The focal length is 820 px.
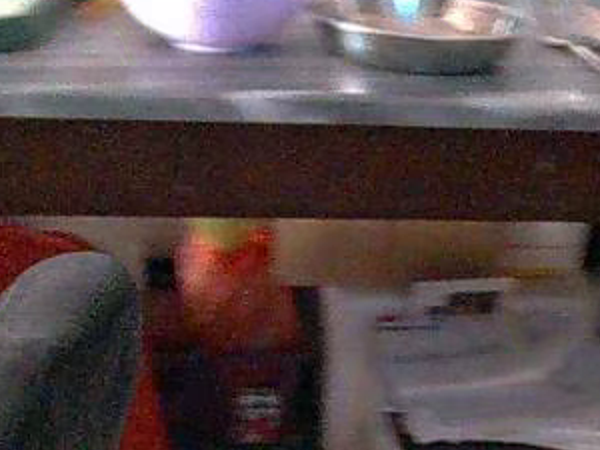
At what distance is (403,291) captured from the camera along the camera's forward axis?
1078 mm

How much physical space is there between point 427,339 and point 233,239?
306mm

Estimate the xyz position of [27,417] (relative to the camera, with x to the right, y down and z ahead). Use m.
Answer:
(-0.023, 0.016, 0.069)

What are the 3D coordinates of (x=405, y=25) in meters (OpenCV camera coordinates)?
(0.082, -0.153, 0.626)

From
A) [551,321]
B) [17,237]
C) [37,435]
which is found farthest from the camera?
[551,321]

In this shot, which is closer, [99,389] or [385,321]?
[99,389]

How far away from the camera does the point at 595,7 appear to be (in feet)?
2.642

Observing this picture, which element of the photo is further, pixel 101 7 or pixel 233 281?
pixel 233 281

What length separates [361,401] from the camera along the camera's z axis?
3.771ft

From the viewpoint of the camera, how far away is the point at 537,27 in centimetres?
69.4

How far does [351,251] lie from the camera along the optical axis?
108.1 centimetres

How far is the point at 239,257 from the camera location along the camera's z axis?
1.151m

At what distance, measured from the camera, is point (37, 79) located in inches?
19.96

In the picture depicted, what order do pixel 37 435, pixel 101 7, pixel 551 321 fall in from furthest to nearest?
pixel 551 321
pixel 101 7
pixel 37 435

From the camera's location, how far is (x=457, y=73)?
54.7 centimetres

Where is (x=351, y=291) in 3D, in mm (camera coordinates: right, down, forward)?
(69, 89, 1076)

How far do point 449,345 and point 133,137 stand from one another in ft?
2.177

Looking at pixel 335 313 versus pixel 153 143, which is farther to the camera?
pixel 335 313

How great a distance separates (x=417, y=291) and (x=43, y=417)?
1016 millimetres

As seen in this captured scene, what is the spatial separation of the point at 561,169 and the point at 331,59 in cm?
17.3

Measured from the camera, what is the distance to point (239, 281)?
115.6cm

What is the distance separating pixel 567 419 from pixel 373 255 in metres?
0.324
